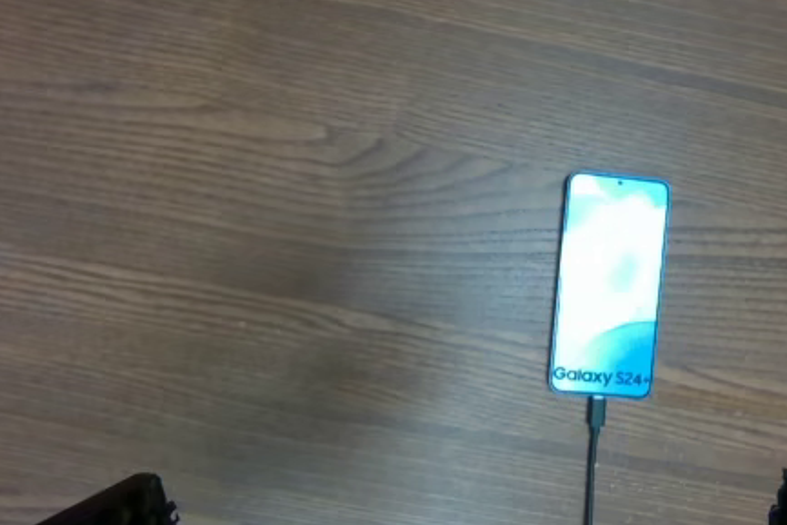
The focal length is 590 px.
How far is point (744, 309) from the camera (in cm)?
43.8
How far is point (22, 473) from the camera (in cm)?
40.0
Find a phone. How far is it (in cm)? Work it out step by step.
Pixel: (613, 235)
Opposite edges: (599, 394), (619, 177)
Size in pixels = sqrt((619 - 599)^2 + (394 - 177)^2) = 218 px
Physical size ≈ 15.5 cm
Distance = focal length * physical size / size in pixels = 590 * 15.5 / 218 = 41.9 cm
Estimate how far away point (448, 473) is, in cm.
42.3
